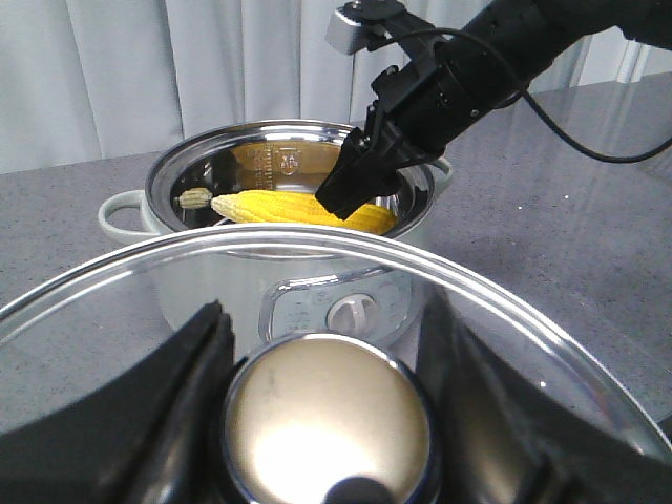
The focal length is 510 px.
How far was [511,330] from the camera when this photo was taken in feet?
0.561

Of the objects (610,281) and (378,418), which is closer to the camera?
(378,418)

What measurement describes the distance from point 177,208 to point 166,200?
23 millimetres

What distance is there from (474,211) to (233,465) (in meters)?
0.605

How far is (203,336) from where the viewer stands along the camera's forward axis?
99mm

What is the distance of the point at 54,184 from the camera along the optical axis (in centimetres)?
66.7

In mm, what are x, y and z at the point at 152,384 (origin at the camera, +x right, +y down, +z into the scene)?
(-29, 24, 81)

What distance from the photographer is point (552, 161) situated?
79.1cm

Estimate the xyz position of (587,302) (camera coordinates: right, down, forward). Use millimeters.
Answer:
(248, 73, 513)

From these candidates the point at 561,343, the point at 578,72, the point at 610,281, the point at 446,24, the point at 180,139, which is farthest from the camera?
the point at 578,72

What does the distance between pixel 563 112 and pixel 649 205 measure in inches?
13.47

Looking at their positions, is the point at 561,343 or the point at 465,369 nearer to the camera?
the point at 465,369

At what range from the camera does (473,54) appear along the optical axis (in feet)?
1.059

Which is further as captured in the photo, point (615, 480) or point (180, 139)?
point (180, 139)

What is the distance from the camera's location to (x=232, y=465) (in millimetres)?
83

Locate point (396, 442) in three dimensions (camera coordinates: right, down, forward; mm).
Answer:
(10, 36, 87)

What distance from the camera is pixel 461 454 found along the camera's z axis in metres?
0.086

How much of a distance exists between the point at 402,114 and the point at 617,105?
845 mm

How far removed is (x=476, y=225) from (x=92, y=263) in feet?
1.705

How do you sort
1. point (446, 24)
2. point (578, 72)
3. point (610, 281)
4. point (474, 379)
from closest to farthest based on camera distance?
point (474, 379)
point (610, 281)
point (446, 24)
point (578, 72)

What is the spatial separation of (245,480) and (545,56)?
0.306 metres

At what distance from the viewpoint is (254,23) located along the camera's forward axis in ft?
2.375

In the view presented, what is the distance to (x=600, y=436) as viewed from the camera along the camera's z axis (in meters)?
0.072
